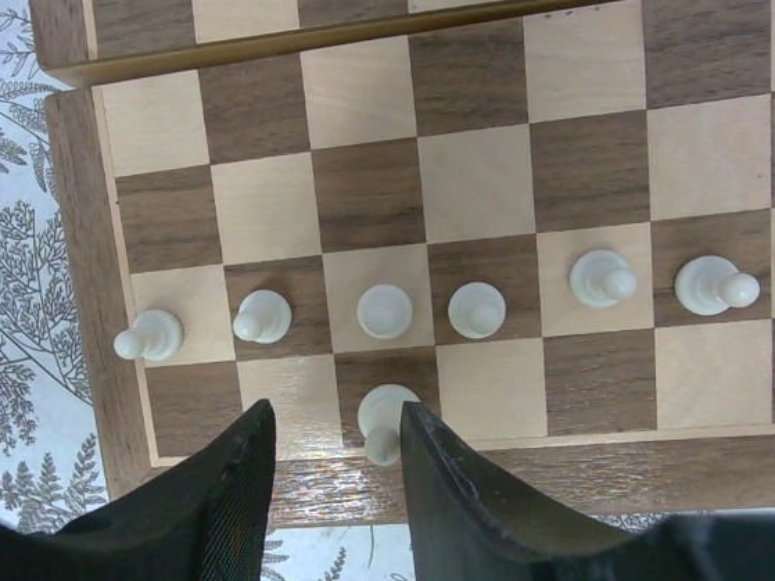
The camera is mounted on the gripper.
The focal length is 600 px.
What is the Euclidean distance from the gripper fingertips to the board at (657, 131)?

114 mm

